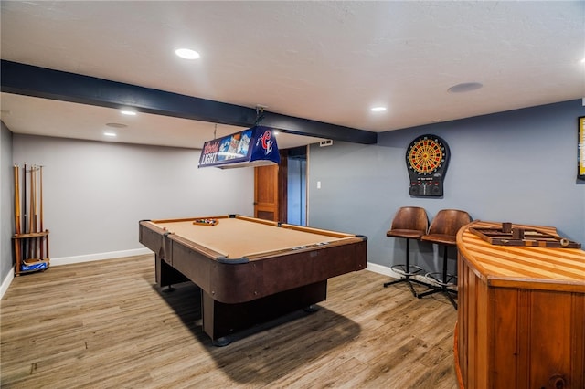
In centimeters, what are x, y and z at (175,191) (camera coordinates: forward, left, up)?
(607, 248, 7)

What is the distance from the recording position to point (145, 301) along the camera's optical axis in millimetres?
3371

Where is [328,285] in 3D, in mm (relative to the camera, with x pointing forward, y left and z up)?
(3957, -500, -1260)

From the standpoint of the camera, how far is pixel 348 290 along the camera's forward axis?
147 inches

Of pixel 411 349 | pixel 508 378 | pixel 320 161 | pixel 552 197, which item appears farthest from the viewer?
pixel 320 161

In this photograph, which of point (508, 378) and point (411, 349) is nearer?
point (508, 378)

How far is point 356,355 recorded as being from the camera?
2314 mm

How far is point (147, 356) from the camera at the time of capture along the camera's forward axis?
229 cm

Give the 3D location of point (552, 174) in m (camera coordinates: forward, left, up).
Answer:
(2.93, -2.66, 0.20)

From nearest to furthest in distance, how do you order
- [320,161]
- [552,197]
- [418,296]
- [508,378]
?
1. [508,378]
2. [552,197]
3. [418,296]
4. [320,161]

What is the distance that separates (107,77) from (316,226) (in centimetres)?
415

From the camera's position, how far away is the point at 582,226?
2.76m

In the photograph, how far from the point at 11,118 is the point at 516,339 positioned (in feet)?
16.9

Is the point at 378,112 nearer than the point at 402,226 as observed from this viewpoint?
Yes

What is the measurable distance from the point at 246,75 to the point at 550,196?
128 inches

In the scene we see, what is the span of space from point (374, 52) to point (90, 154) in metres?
5.38

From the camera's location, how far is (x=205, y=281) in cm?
211

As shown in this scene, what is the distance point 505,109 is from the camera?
3.10m

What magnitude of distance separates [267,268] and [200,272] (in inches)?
21.9

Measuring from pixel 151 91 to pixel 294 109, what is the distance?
4.60 ft

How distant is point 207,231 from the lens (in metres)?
3.48

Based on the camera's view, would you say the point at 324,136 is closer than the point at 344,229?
Yes

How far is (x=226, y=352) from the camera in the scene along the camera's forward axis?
236cm
